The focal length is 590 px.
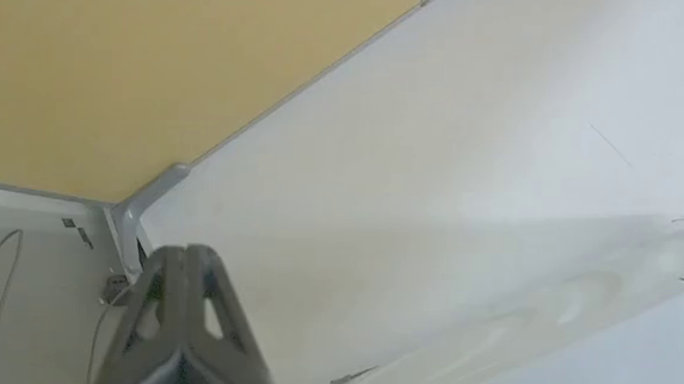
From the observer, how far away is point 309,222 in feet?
3.737

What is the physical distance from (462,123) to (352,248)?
0.947ft

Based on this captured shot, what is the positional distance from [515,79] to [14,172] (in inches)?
32.90

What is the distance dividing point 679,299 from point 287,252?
2.403 ft

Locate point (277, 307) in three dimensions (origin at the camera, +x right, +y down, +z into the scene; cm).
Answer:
(-12.5, 22.7, 113.5)

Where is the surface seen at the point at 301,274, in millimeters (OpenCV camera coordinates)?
(-79, 162, 1133)

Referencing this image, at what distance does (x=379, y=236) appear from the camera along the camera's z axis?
1.104m

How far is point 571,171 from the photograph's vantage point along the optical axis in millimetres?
1044

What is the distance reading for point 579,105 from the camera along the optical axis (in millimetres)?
1052

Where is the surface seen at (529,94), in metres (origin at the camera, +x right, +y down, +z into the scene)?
(0.298, -0.157, 1.072)

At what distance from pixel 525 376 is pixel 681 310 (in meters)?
0.122

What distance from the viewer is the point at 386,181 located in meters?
1.112

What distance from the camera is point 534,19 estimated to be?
3.556 feet

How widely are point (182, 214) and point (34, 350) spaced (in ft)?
1.520

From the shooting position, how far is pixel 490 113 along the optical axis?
1.082 meters

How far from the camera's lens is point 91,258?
109.9 cm

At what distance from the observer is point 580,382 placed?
50.7 centimetres
